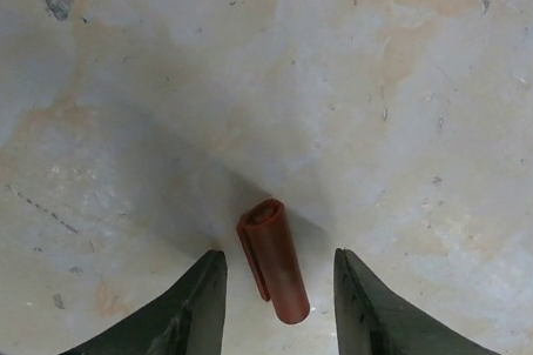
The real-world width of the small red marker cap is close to 1.4 centimetres.
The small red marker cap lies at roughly 14.3 centimetres from the camera.
